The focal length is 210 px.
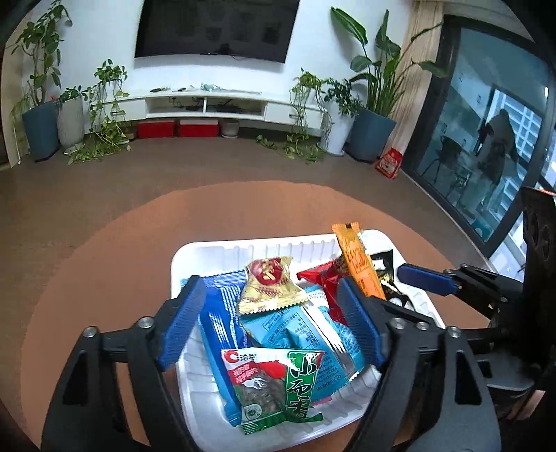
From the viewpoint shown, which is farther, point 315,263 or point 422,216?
point 422,216

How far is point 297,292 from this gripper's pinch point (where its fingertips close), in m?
0.040

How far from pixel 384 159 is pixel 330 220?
2.119 m

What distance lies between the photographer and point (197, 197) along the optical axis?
0.325 metres

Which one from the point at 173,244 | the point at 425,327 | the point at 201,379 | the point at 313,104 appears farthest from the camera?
the point at 313,104

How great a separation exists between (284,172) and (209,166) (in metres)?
0.549

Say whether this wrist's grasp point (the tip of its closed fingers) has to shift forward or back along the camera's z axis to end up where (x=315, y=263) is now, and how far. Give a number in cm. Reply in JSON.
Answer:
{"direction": "forward", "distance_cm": 11.6}

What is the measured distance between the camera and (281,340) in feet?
0.432

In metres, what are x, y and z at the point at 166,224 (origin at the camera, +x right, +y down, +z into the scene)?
(-0.149, 0.003, 0.264)

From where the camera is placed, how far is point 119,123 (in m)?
1.433

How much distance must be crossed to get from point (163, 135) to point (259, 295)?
6.715 ft

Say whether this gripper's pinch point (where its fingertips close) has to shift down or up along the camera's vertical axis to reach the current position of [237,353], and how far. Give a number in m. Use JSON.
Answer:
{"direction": "down", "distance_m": 0.049}

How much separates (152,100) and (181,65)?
0.416 m

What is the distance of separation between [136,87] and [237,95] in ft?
3.338

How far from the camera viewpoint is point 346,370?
115 millimetres

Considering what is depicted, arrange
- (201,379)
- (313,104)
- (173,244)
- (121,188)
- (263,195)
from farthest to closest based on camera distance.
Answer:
1. (313,104)
2. (121,188)
3. (263,195)
4. (173,244)
5. (201,379)

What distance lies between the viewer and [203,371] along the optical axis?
12.4 centimetres

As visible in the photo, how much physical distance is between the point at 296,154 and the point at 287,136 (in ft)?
1.051

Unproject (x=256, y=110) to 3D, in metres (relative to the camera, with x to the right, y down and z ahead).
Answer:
(-0.186, -1.050, 1.812)

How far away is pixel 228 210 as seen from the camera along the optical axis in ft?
1.032

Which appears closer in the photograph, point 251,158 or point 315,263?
point 315,263

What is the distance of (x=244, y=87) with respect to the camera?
170.2cm

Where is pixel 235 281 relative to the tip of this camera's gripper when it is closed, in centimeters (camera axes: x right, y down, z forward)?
(-3.5, 1.7, 5.0)

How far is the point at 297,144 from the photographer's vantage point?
2019 mm

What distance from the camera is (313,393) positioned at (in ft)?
0.350

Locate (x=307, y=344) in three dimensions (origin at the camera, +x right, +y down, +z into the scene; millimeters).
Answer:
(21, 83, 128)

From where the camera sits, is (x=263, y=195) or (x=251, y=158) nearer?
(x=263, y=195)
